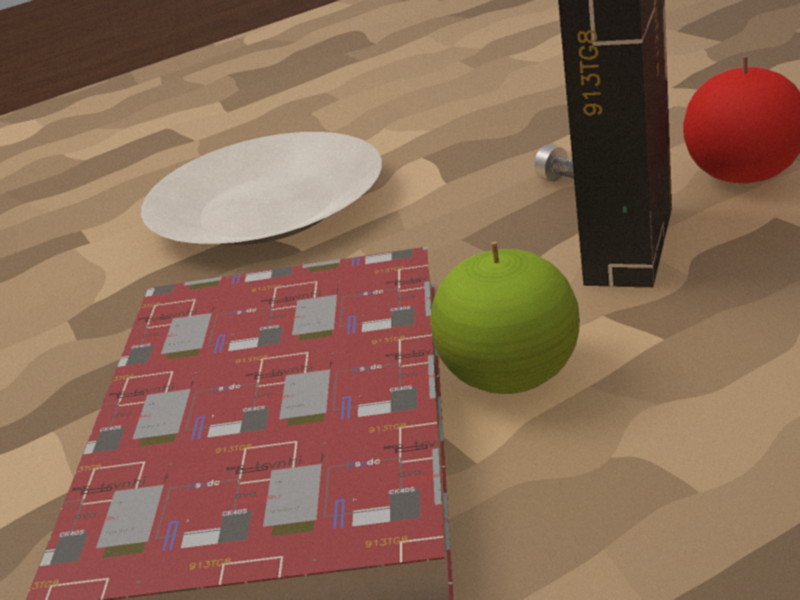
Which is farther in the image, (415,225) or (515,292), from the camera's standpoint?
(415,225)

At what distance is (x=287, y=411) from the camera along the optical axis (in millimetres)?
479

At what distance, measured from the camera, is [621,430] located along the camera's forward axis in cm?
46.9

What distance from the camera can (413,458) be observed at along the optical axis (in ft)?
1.43

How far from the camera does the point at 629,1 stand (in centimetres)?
48.3

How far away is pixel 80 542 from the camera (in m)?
0.43

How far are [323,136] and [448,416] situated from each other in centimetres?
33.5

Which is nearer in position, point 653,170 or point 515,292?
point 515,292

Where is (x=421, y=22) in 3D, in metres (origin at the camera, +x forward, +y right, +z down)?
(1.034, 0.021, -0.274)

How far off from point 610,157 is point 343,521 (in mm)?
235

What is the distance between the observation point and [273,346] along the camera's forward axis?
0.53 m

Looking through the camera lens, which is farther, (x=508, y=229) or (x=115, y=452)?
(x=508, y=229)

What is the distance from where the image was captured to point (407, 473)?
16.88 inches

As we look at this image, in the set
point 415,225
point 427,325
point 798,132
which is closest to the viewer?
point 427,325

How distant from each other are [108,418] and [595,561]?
0.24m

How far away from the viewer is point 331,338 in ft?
1.72

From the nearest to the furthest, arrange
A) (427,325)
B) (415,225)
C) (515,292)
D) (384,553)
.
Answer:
(384,553), (515,292), (427,325), (415,225)

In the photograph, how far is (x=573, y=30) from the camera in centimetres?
49.9

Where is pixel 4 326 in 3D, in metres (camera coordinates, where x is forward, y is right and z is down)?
(0.647, -0.244, 0.016)

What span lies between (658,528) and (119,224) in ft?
1.55

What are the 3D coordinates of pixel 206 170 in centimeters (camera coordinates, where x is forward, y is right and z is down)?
(76.6, -14.1, -9.5)

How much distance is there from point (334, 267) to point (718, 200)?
237 mm

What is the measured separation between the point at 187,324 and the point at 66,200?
11.51 inches
